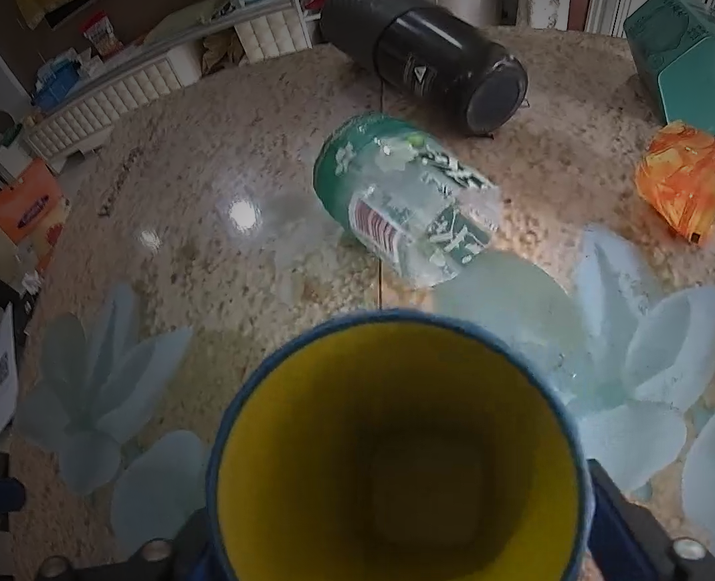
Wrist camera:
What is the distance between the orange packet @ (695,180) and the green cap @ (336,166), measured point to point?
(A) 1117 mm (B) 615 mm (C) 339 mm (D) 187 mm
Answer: D
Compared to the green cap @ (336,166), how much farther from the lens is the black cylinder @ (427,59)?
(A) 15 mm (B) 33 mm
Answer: B
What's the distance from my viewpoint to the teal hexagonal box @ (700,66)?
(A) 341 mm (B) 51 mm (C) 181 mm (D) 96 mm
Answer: C
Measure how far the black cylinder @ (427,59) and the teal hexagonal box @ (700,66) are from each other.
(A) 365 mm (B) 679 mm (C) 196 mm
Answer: C
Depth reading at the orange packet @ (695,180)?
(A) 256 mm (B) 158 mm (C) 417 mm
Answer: B
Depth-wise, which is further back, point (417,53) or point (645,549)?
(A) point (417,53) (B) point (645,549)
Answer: A
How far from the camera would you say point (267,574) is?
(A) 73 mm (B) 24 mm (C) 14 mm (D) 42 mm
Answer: A
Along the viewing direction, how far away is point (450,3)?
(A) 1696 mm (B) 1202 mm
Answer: B
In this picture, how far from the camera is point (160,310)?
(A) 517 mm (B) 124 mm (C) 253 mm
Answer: C
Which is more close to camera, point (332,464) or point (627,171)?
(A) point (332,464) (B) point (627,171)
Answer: A
